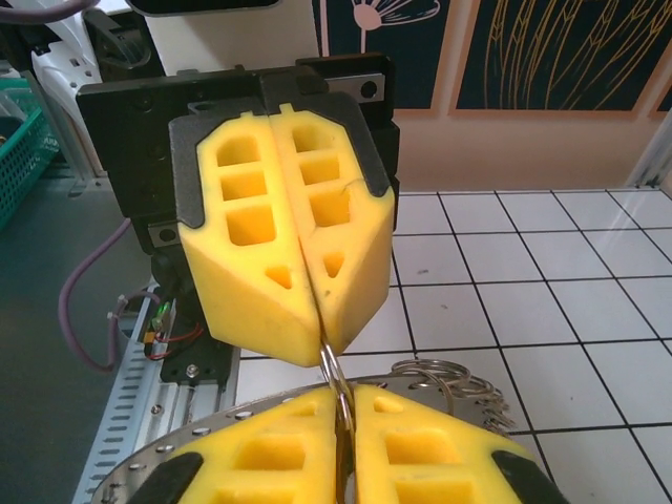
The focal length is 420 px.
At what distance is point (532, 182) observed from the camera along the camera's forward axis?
2.571ft

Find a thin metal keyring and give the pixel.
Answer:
[334, 370]

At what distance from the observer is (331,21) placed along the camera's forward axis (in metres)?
0.578

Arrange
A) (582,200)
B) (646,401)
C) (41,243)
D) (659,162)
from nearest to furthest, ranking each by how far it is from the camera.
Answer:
(646,401), (41,243), (582,200), (659,162)

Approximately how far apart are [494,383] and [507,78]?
1.561 ft

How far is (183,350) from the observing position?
45.7 centimetres

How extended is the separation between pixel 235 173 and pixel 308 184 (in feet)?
0.060

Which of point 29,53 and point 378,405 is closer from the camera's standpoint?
point 378,405

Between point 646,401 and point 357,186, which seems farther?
point 646,401

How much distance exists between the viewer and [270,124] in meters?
0.111

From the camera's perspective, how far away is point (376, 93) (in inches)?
5.85

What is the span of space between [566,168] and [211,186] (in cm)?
82.6

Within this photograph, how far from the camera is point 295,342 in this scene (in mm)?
88

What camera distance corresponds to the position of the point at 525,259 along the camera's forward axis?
58.8 centimetres

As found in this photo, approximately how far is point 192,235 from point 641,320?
1.962ft

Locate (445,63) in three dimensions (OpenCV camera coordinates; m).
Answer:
(0.168, -0.294, 0.628)

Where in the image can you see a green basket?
[16,137]

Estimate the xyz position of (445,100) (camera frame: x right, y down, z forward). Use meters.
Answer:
(0.178, -0.252, 0.668)

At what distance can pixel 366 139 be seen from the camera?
0.110 m
